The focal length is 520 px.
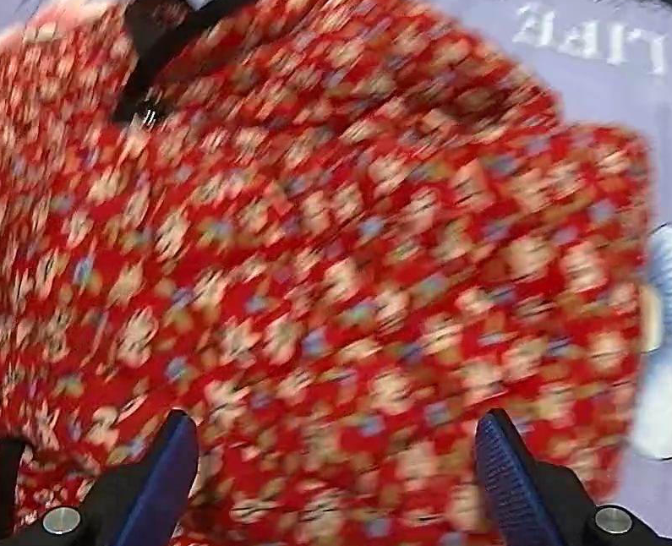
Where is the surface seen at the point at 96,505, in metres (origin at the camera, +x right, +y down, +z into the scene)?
(-0.043, 0.041, 0.080)

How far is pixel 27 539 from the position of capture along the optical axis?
6.7 centimetres

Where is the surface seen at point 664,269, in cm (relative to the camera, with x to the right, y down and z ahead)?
(13.9, -0.2, 19.0)

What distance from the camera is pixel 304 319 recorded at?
0.167 metres

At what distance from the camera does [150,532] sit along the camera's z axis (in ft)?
0.270

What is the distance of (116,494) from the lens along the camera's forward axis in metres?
0.083

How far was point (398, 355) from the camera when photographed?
156mm

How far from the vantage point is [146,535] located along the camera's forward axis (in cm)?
8.1

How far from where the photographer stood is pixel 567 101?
234 mm

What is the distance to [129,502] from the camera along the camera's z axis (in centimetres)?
8.1

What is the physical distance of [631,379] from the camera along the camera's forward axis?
14.2 centimetres
